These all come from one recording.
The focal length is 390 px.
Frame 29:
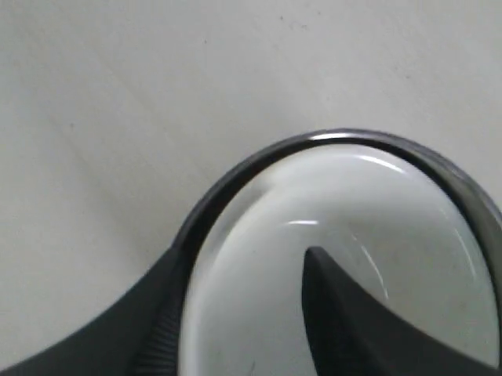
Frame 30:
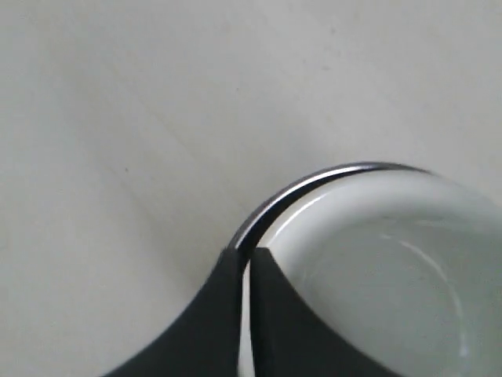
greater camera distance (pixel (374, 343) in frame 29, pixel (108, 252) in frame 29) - Pixel (108, 252) in frame 29.
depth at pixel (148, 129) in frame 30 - 0.24 m.
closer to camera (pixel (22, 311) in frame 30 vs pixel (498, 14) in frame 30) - Pixel (22, 311) in frame 30.
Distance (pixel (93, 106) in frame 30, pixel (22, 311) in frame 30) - 0.12 m.
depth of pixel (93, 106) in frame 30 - 0.24 m.
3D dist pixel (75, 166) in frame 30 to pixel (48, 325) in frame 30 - 0.09 m.
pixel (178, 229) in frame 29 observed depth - 0.20 m.
